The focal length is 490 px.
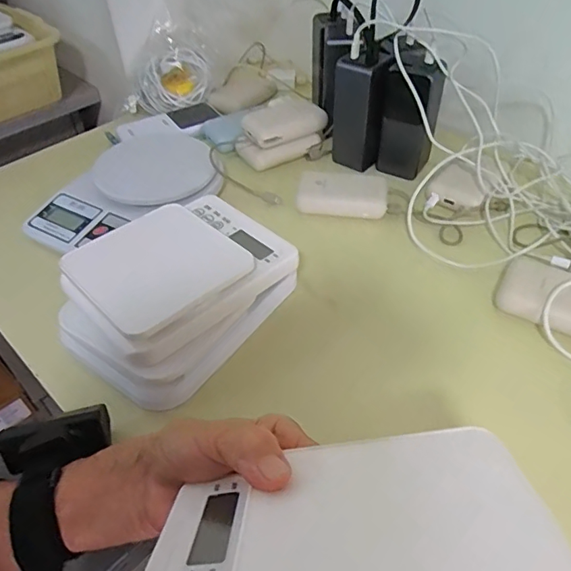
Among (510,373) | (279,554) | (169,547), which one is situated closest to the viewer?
(279,554)

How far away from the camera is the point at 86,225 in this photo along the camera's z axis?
543 mm

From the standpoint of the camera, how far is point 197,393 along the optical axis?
0.406m

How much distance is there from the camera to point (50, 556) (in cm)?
30.9

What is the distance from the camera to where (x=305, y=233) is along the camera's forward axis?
21.33 inches

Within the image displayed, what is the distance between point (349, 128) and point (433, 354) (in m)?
0.307

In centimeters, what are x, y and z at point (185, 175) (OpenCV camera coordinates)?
(-11.8, -13.1, 58.5)

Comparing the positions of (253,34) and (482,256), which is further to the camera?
(253,34)

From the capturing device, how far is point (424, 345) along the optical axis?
43.2 centimetres

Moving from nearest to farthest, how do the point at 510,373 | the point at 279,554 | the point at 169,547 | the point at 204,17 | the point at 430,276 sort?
the point at 279,554
the point at 169,547
the point at 510,373
the point at 430,276
the point at 204,17

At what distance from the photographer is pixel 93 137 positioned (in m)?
0.728

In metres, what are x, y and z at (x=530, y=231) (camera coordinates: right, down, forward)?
(0.267, -0.059, 0.539)

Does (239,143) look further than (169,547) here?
Yes

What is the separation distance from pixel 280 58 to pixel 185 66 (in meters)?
0.183

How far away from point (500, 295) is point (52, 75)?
0.767m

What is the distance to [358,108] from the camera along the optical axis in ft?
1.892

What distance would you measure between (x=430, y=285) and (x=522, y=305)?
8.2 cm

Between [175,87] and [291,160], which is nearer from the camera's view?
[291,160]

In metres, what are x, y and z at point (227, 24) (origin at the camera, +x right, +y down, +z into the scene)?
(-0.092, -0.413, 0.782)

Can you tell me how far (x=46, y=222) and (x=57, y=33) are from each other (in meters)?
0.379

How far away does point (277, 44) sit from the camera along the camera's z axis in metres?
0.835

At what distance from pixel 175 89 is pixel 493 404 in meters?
0.642

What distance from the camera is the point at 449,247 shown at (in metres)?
0.523
